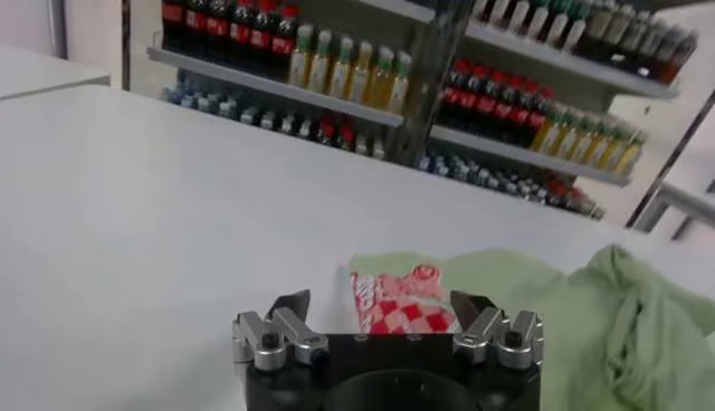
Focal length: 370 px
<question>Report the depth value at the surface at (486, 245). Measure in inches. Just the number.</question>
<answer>16.0</answer>
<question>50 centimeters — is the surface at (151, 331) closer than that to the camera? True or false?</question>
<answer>true</answer>
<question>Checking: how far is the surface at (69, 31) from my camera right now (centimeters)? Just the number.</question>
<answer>185.7</answer>
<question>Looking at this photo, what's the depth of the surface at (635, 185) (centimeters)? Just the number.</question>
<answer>153.6</answer>
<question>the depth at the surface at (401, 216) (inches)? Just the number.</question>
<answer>16.2</answer>
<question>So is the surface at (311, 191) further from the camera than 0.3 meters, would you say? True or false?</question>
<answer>true</answer>
